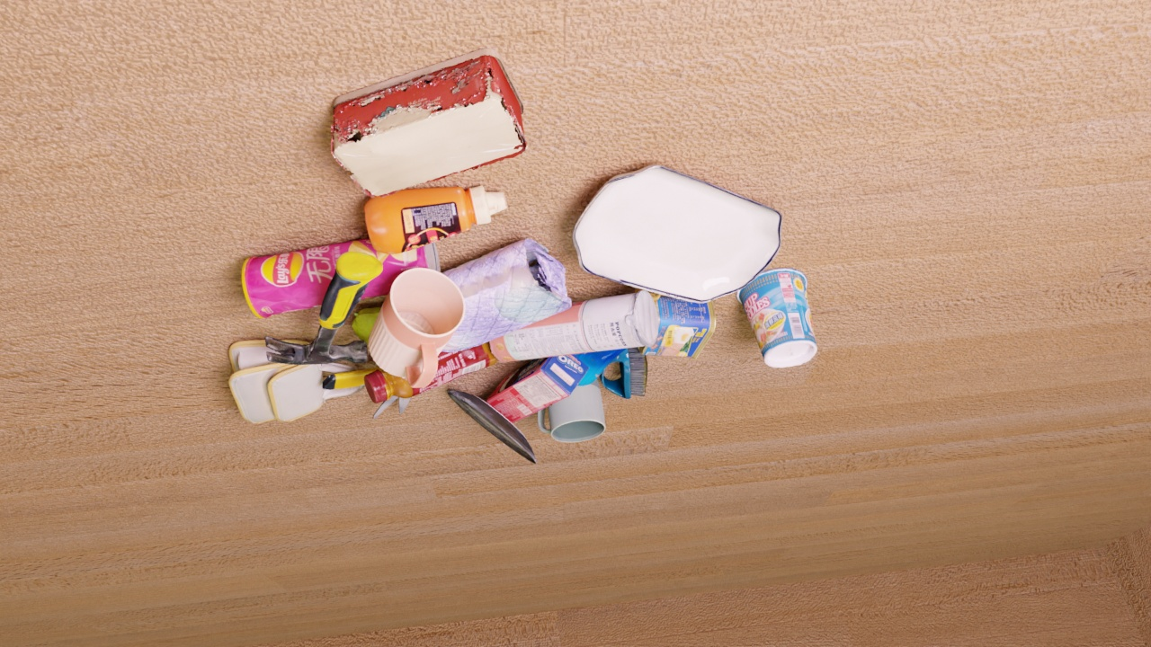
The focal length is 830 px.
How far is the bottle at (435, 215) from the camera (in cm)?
88.0
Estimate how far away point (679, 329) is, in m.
1.12
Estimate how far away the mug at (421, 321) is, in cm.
90.1
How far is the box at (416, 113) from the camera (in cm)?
76.0
